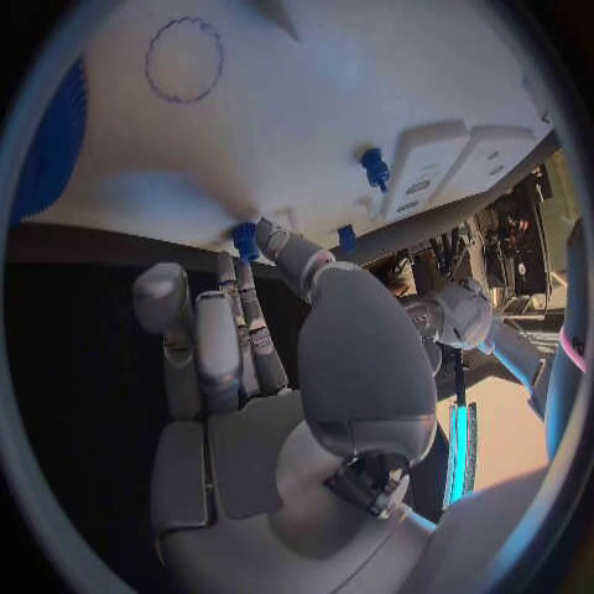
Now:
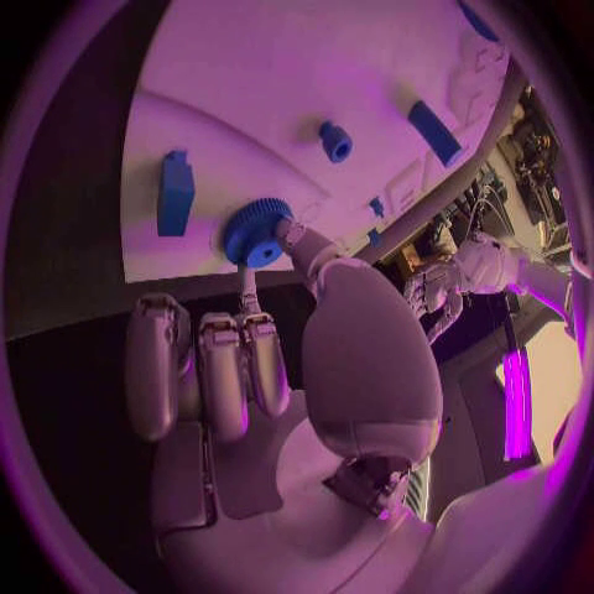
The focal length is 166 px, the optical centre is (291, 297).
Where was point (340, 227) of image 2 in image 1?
[292, 181]
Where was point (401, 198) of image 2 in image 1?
[411, 185]
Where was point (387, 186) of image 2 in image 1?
[406, 136]
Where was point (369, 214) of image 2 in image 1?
[352, 187]
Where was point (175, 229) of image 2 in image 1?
moved
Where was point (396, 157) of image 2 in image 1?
[452, 64]
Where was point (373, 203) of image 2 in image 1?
[369, 156]
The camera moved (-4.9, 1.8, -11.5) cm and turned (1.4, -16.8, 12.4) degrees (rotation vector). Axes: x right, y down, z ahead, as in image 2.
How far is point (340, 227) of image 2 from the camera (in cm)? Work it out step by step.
Same point in image 1: (292, 181)
Lens distortion: too large to triangulate
Estimated depth: about 20.6 cm
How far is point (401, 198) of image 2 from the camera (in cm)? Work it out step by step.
Same point in image 1: (411, 185)
Lens distortion: too large to triangulate
Estimated depth: about 19.2 cm
